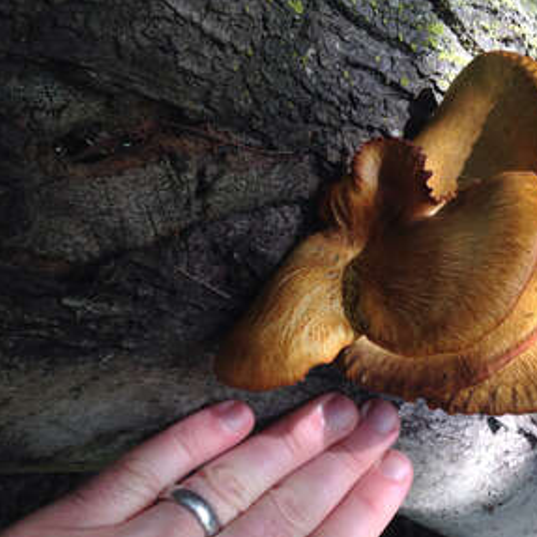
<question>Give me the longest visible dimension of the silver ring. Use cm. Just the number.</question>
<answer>2.5</answer>
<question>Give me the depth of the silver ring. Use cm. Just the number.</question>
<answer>25.4</answer>
